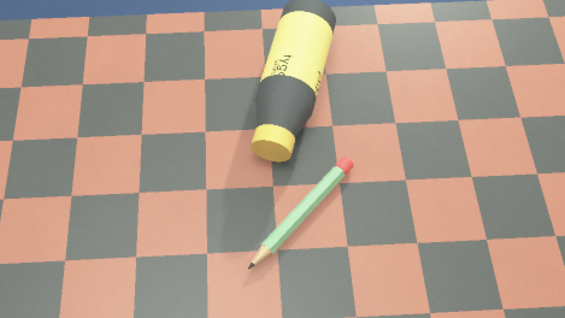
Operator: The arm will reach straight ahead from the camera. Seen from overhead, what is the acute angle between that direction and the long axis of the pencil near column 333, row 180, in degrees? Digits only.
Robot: 37
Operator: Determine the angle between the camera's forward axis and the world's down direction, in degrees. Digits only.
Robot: 28
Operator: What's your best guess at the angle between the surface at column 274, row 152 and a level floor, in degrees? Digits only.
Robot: 90
